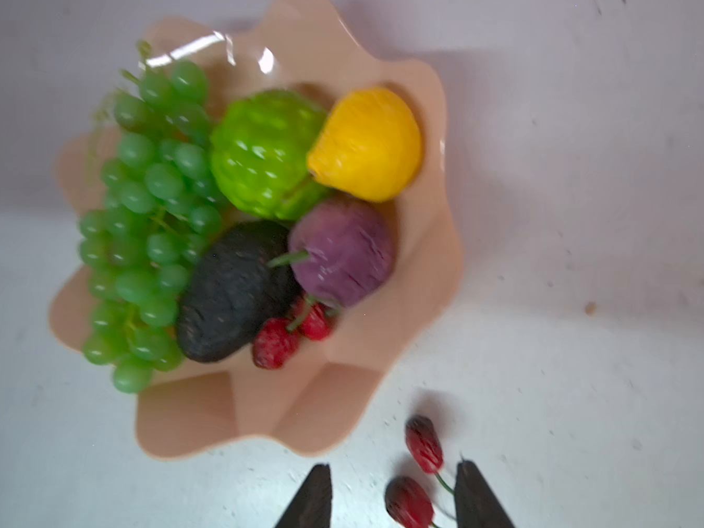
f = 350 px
If the yellow fruit at (366, 154) were picked up and set down at the fruit bowl at (206, 406), it would have traveled across the image to the left.
The answer for where the fruit bowl at (206, 406) is vertically in the image relative to the purple ball is down.
Left/right direction to push the purple ball to the fruit bowl at (206, 406): left.
Toward the yellow fruit at (366, 154), the fruit bowl at (206, 406) must move in the image in this vertical direction: up.
